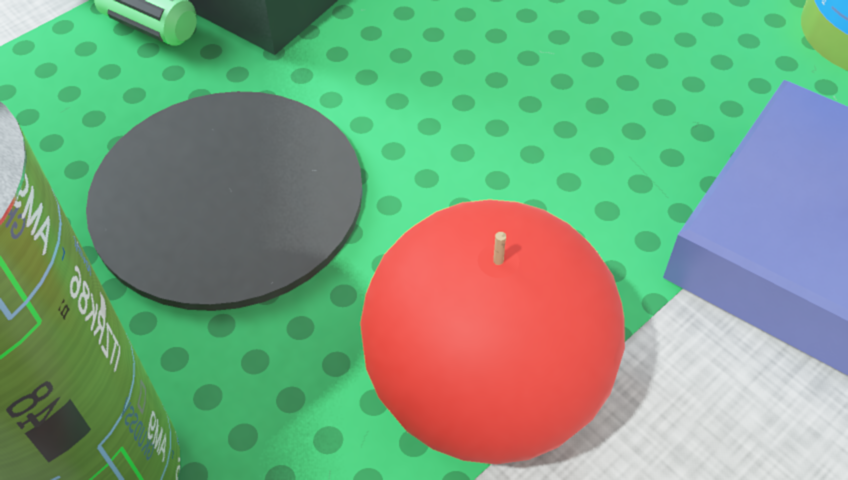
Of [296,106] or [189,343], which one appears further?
[296,106]

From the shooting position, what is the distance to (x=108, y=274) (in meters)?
0.307

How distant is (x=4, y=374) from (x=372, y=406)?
12.4 cm

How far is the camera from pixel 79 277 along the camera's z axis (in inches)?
7.41

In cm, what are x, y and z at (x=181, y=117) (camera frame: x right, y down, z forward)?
(-8.8, -4.5, 34.3)

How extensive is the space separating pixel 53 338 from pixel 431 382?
0.087m

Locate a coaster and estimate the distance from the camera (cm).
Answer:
(224, 200), 32.0 cm

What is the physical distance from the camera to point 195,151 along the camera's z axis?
33.3 centimetres

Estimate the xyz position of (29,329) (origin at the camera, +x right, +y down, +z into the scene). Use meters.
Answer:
(-0.073, 0.016, 0.173)

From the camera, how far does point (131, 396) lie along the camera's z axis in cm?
22.1

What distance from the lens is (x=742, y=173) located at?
0.295m

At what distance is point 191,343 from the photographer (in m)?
0.291

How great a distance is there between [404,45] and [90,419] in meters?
0.212

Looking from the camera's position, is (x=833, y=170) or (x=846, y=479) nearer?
(x=846, y=479)

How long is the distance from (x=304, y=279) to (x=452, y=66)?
111 mm

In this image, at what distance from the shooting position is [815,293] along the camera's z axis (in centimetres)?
26.8

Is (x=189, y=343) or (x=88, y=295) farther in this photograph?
(x=189, y=343)

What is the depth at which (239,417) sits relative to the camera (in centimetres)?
27.7
